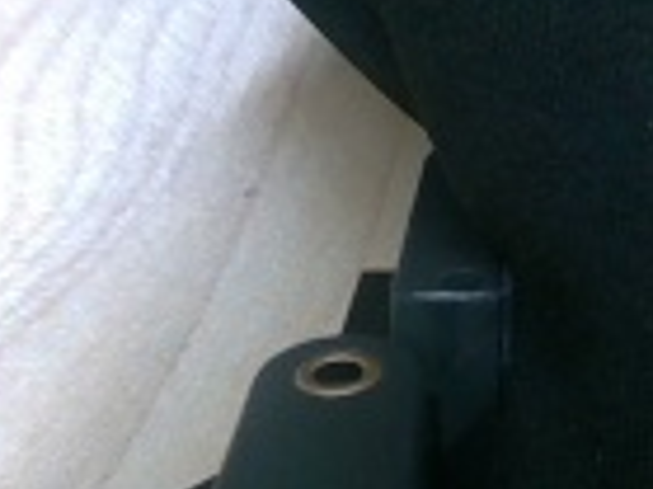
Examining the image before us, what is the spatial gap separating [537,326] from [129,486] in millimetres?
70

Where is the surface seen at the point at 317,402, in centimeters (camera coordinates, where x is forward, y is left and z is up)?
(7.5, 0.0, -1.1)

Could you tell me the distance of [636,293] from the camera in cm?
7.9

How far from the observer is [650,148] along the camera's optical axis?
7.8cm

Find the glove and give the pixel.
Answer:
[589, 25]

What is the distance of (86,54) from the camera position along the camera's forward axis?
0.493ft

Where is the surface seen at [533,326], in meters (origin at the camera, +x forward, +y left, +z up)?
(0.083, -0.017, -0.007)

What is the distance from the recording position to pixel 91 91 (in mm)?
149

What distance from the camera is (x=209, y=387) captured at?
13.8 cm

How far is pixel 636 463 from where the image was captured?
3.11 inches

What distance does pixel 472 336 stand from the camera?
0.272ft

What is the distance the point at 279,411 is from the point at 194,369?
0.07 metres

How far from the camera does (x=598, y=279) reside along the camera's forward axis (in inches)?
3.14
